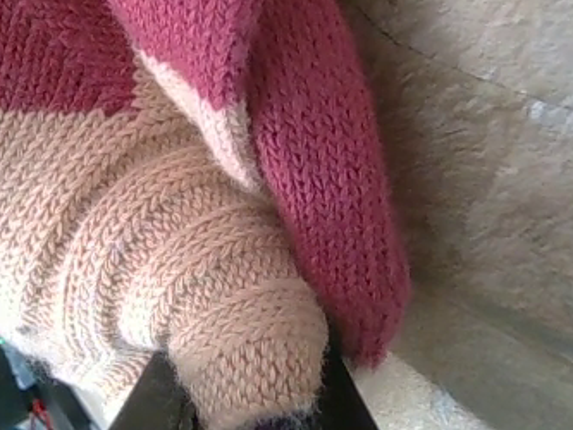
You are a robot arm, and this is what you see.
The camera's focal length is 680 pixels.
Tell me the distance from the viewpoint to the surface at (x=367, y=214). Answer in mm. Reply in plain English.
Estimated at 77 mm.
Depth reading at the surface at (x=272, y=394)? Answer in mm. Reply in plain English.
It's roughly 73 mm from the lens.
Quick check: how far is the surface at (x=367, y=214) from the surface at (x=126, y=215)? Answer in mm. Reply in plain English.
That's roughly 27 mm.
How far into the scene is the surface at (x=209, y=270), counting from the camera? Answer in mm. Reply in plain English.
76 mm from the camera.
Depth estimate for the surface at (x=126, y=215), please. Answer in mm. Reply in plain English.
Depth: 77 mm.
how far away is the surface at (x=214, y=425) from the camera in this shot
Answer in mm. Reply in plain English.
Depth: 74 mm.
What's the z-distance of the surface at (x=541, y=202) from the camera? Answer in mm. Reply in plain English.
It's about 69 mm away.
